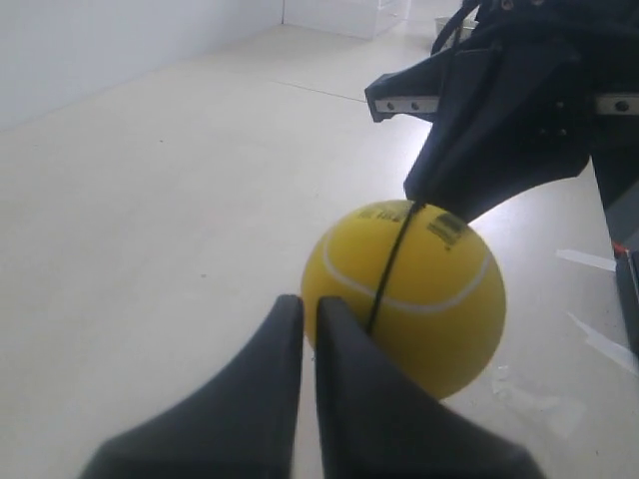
The ball @ [423, 309] appears at a camera distance of 134 millimeters.
Ranking the spot at pixel [304, 379] and the spot at pixel [375, 69] by depth, the farther comes out as the spot at pixel [375, 69].
The spot at pixel [172, 332] sits 358 millimeters from the camera.
